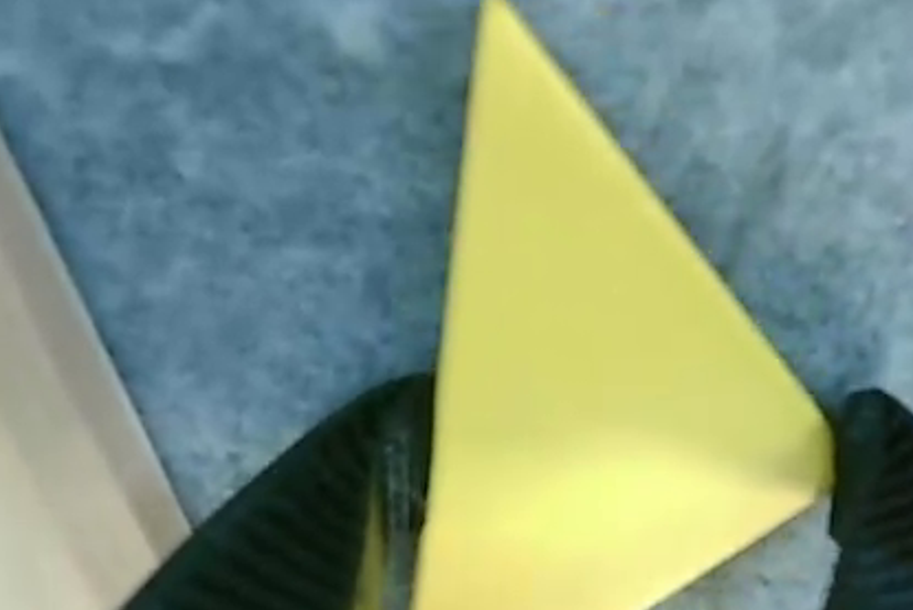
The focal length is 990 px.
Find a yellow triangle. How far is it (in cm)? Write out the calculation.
Location: (628, 437)
Endpoints: (438, 368), (817, 410)
Apparent span = sqrt((817 - 438)^2 + (410 - 368)^2) = 381 px
True span ≈ 4.2 cm
Depth = focal length * true span / apparent span = 990 * 4.2 / 381 = 10.9 cm
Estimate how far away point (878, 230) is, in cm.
11.1
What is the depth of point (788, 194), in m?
0.110
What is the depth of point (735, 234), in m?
0.112
